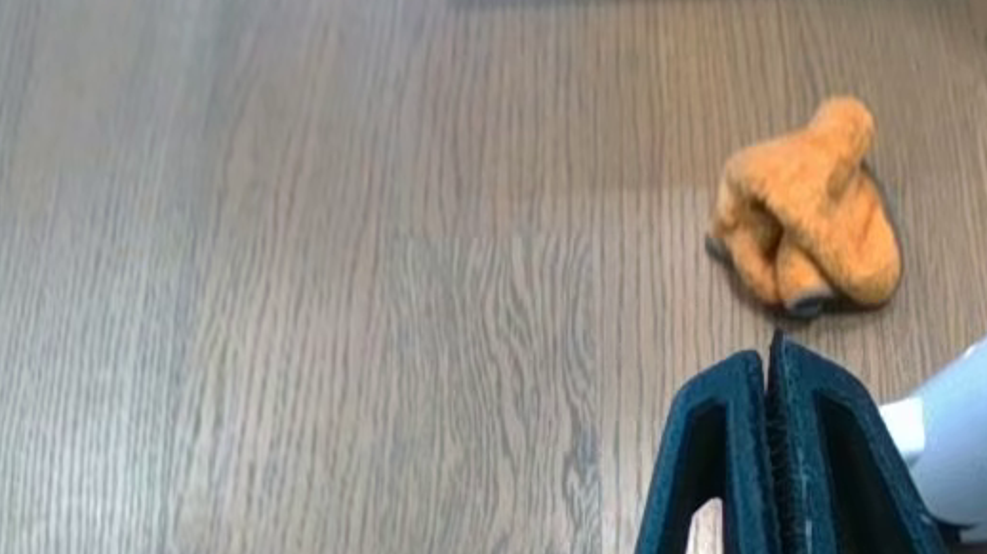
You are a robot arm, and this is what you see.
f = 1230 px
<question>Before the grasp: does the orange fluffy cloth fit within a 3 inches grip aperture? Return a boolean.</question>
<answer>False</answer>
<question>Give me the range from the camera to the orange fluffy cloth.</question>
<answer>28.3 inches</answer>
